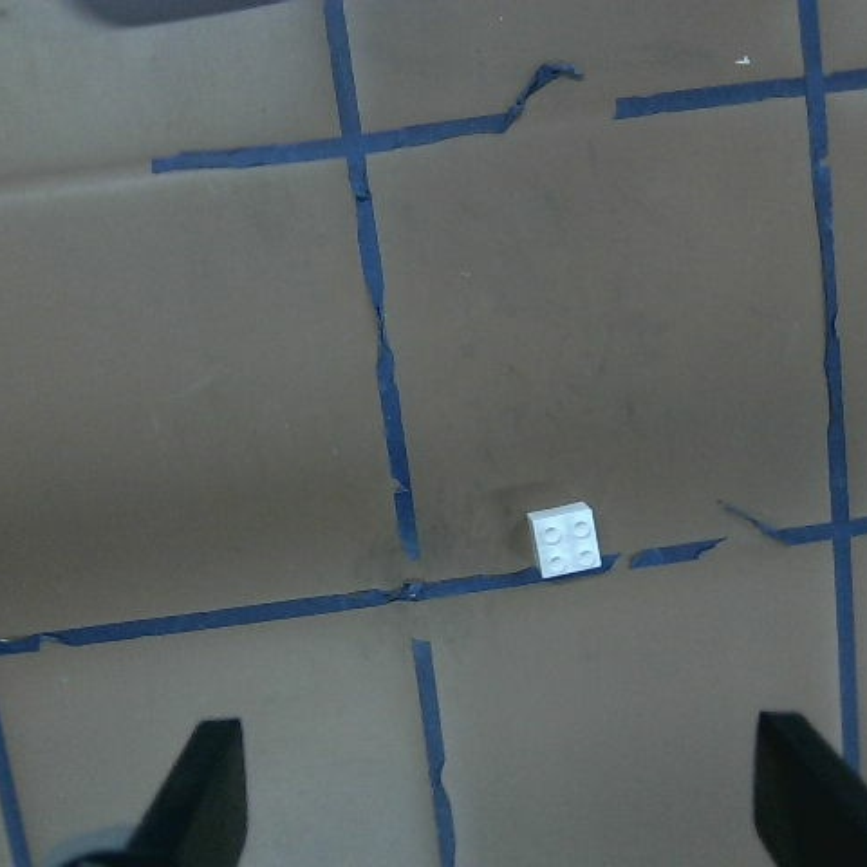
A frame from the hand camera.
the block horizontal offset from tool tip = right 0.055m
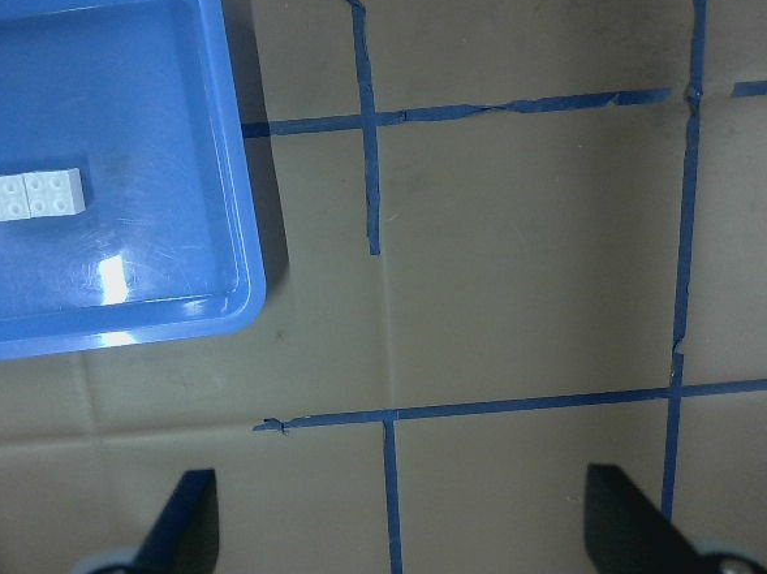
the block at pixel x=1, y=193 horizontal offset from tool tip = left 0.265m
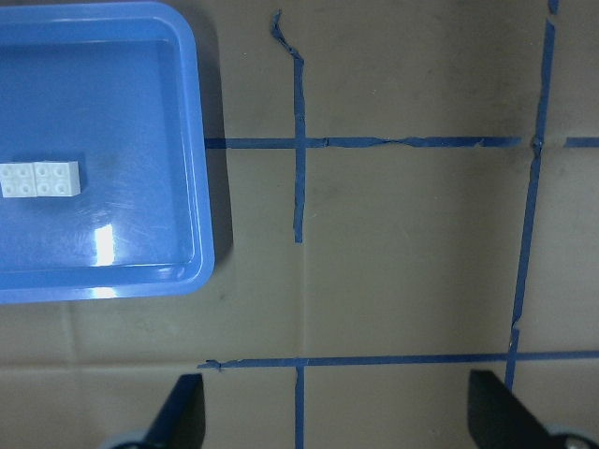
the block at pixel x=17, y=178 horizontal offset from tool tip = left 0.279m
